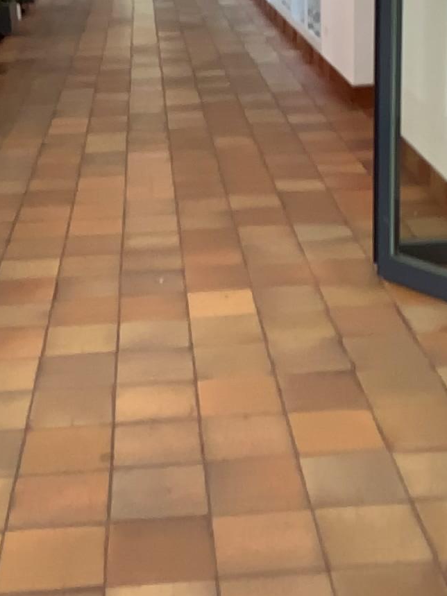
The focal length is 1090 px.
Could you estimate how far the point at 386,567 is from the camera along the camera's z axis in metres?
2.62

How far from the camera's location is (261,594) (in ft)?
8.36

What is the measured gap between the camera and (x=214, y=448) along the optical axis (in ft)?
10.3

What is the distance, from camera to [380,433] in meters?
3.20

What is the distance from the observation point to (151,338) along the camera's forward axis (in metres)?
3.86

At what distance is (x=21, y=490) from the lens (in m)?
2.97

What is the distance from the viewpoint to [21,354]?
12.4ft

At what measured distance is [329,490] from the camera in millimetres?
2932

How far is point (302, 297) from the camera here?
4184 mm
